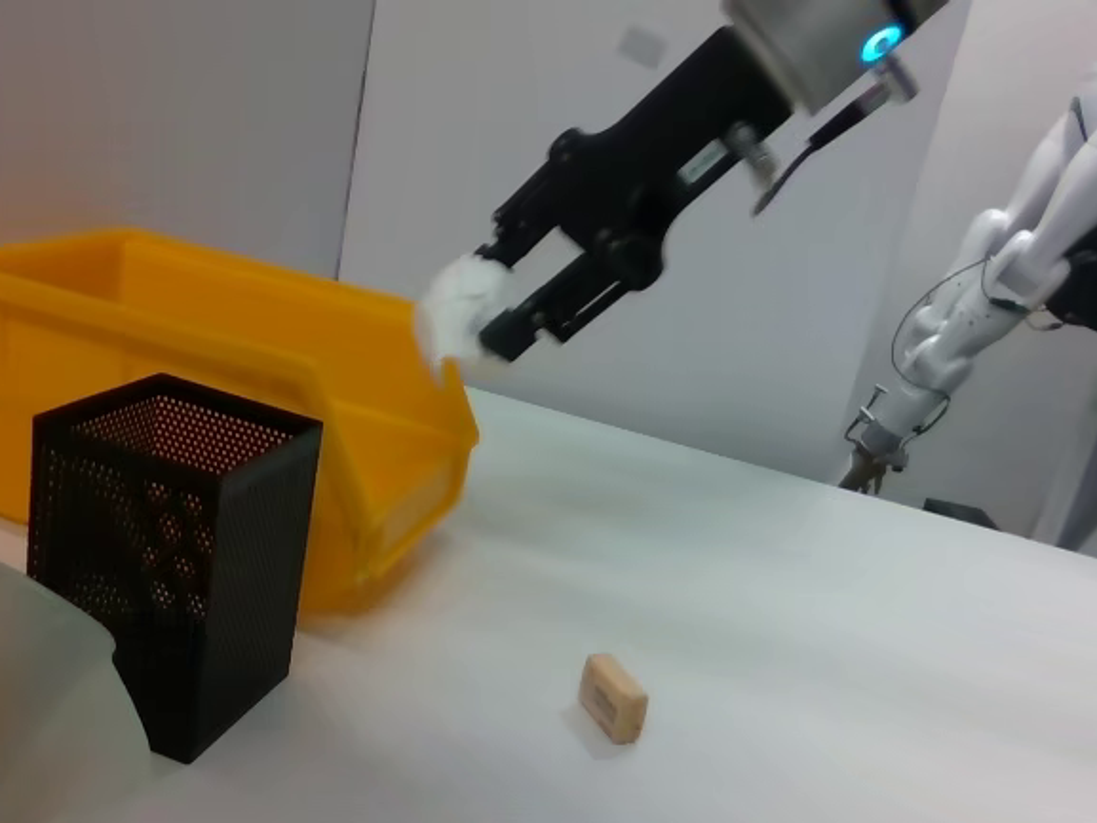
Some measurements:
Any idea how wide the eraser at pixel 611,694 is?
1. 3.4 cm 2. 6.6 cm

1. 3.4 cm

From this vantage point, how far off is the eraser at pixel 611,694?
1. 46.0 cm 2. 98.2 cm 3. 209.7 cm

1. 46.0 cm

